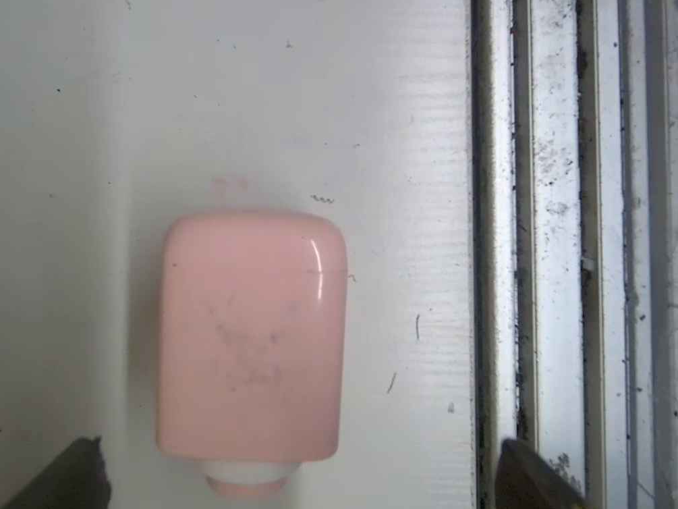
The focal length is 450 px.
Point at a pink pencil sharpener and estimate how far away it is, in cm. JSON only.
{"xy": [254, 269], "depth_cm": 12.5}
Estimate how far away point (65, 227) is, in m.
0.197
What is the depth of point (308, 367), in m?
0.128
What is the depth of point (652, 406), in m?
0.199
